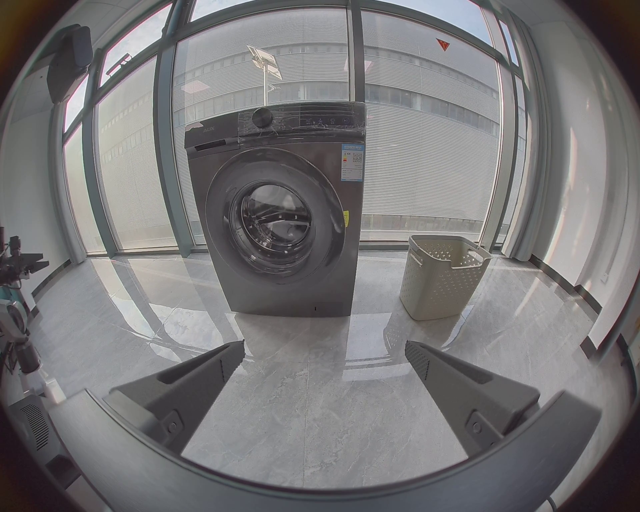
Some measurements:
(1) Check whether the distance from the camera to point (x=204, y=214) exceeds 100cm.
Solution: No
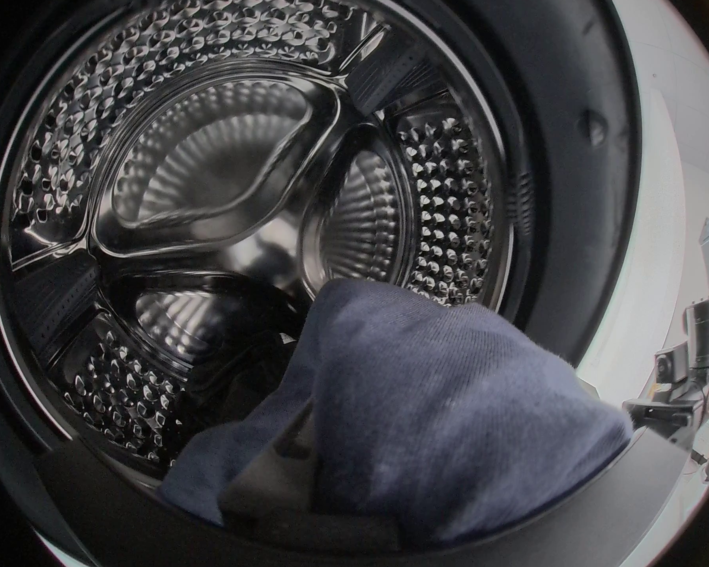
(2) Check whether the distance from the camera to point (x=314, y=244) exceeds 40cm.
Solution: No
